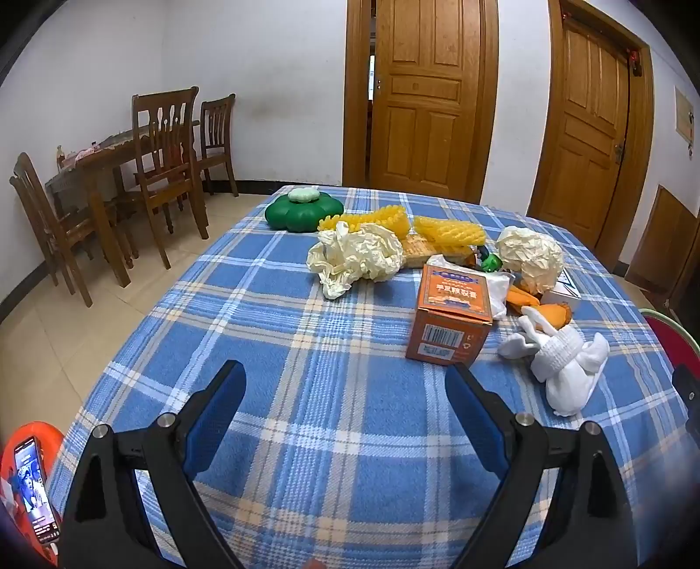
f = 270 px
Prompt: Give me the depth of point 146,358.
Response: Close to 5.8 inches.

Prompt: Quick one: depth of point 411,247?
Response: Point 411,247 sits about 9.4 inches away.

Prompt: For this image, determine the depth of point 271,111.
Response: That's 64.9 inches.

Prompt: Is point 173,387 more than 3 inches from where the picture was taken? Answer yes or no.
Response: Yes.

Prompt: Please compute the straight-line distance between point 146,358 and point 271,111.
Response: About 82.2 inches.

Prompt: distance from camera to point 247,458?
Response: Looks like 4.2 inches.

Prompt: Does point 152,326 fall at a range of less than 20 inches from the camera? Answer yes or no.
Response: Yes.

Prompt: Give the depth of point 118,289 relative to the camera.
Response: It's about 42.8 inches away.

